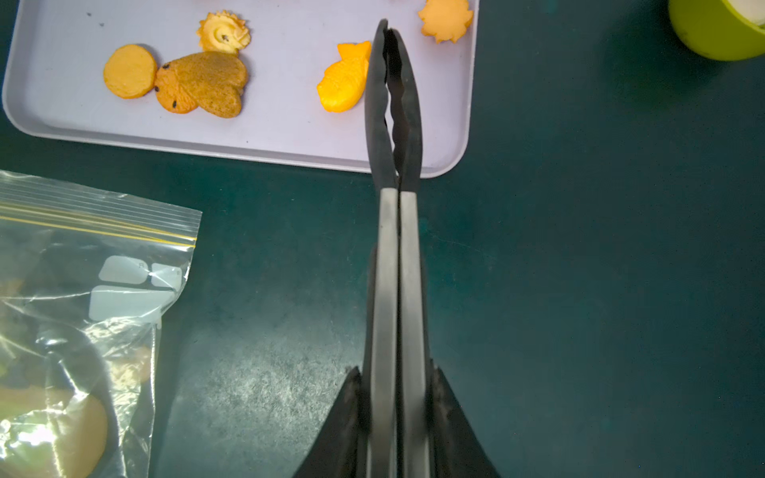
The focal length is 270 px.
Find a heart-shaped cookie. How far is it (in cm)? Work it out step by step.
Location: (211, 73)
Endpoints: (200, 106), (213, 51)
Apparent size = √((213 - 200)² + (106 - 51)²) = 57 px
Actual size ≈ 4.6 cm
Distance from the camera = focal length × actual size / apparent size = 270 × 4.6 / 57 = 21.8 cm
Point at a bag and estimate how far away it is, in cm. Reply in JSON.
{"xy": [97, 249], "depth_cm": 21.3}
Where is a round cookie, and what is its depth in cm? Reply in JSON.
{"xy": [173, 98], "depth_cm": 22.9}
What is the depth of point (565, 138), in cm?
23.5
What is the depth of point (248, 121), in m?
0.233
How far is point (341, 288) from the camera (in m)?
0.224
